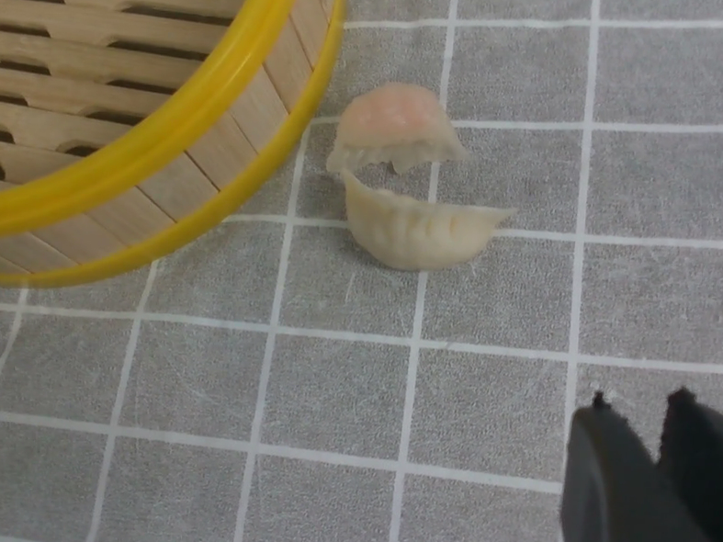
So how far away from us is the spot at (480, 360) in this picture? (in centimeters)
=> 26.7 cm
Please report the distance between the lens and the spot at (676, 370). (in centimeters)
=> 25.4 cm
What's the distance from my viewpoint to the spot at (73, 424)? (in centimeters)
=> 28.4 cm
